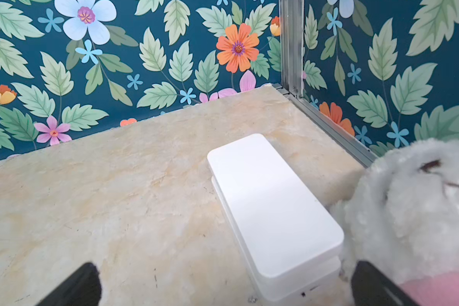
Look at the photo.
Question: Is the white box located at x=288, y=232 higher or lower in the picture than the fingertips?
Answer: higher

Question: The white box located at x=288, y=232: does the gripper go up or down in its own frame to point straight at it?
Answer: down

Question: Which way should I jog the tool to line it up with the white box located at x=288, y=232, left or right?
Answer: right

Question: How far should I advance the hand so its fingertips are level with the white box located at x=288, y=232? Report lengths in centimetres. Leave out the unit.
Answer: 7.8

